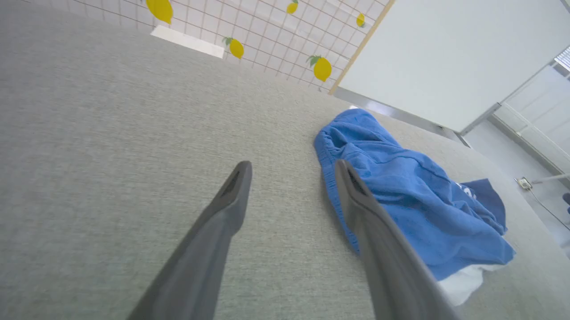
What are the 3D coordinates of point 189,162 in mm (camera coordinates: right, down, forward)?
(-76, 9, 176)

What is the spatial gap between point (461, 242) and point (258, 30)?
0.758m

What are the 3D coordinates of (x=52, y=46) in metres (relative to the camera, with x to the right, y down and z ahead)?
(-0.227, -0.103, 0.201)

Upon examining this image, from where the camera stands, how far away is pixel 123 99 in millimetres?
190

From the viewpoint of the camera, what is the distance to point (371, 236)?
0.231 ft

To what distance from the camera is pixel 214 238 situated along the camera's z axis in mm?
70

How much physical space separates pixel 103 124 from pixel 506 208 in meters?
0.602

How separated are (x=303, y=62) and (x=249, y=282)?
80.0 centimetres

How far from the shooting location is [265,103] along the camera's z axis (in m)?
0.272

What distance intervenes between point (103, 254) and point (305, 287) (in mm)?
127

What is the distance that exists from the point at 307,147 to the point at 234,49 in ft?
2.154

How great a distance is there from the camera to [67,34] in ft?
0.724

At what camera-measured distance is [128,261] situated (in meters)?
0.122

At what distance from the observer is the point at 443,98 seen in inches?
48.15

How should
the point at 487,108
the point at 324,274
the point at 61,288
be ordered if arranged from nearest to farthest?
the point at 61,288
the point at 324,274
the point at 487,108

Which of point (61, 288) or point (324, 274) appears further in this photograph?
point (324, 274)

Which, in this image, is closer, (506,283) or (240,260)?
(240,260)

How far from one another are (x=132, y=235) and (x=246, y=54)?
0.760 meters

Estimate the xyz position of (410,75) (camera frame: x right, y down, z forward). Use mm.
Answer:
(646, -387, 1092)

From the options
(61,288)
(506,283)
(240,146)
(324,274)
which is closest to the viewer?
(61,288)

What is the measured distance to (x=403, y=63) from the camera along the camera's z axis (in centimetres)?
104.3

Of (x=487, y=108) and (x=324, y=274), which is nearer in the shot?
(x=324, y=274)

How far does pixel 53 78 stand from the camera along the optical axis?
176mm
